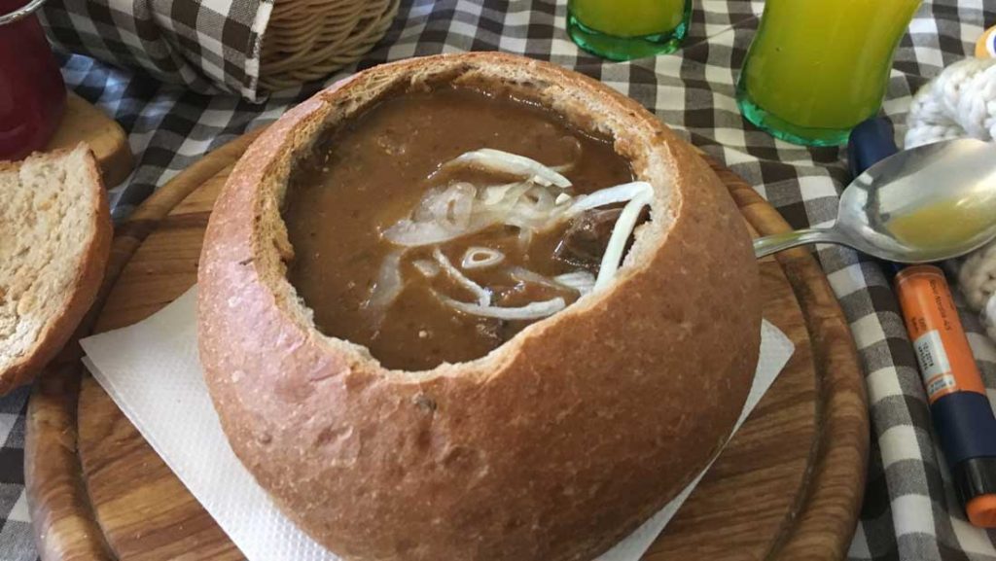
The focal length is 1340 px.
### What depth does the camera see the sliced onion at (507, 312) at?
38.3 centimetres, roughly.

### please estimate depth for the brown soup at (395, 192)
Maybe 41.8 centimetres.

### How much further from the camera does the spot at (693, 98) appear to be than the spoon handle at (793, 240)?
About 10.5 centimetres further away.

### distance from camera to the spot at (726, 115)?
Looks like 57.0 centimetres.

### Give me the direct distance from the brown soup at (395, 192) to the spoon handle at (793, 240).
Around 14.6 centimetres, point to point.

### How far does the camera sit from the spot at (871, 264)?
49.1 centimetres or so.

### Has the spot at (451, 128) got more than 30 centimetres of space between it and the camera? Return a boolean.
true

